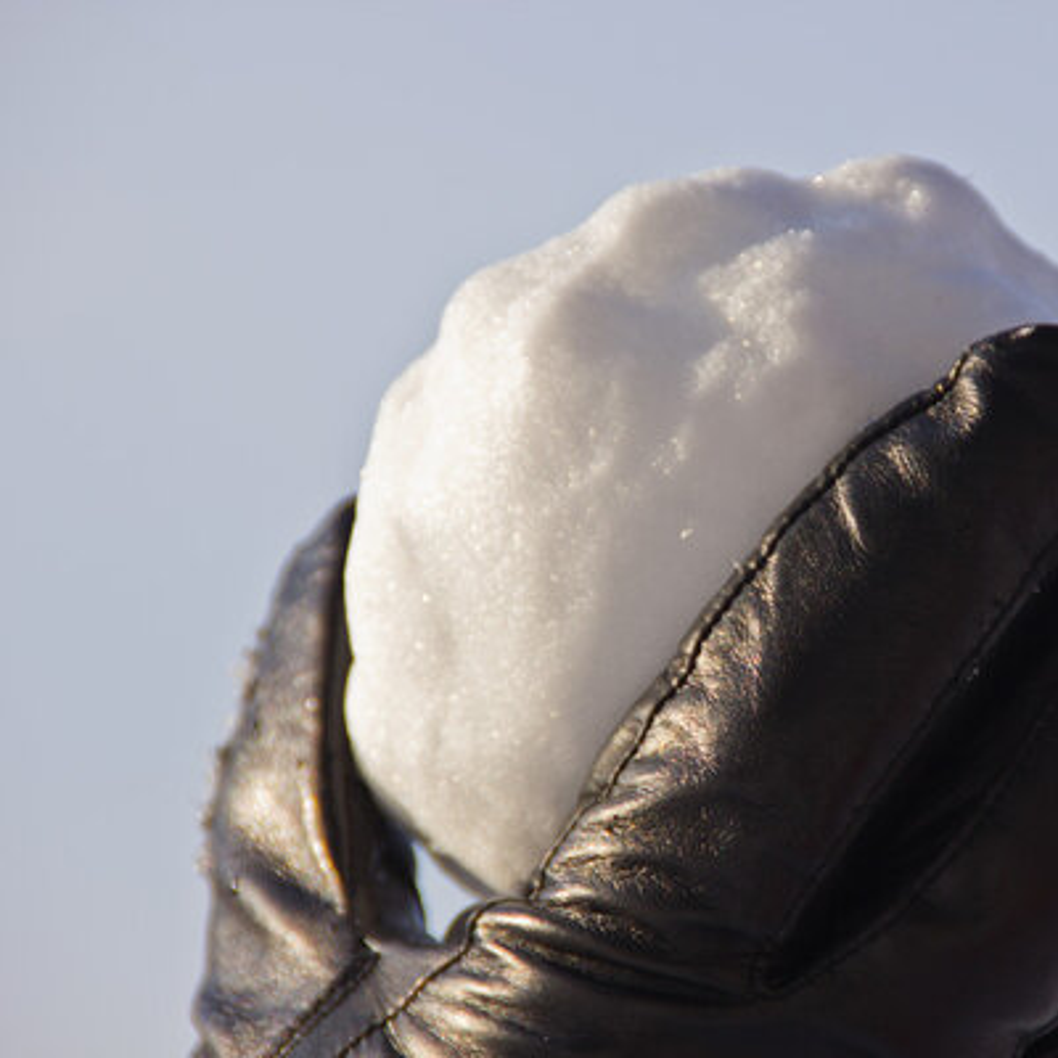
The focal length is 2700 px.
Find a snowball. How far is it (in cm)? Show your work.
Pixel: (633, 461)
Edges: (355, 747), (935, 167)
Size in pixels = √((935 − 355)² + (747 − 167)²) = 820 px
Actual size ≈ 9.4 cm
Distance from the camera = focal length × actual size / size in pixels = 2700 × 9.4 / 820 = 31.0 cm
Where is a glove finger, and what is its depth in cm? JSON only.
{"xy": [829, 662], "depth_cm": 29.4}
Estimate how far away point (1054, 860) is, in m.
0.296
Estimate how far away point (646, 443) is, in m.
0.305
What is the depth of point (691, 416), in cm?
30.5
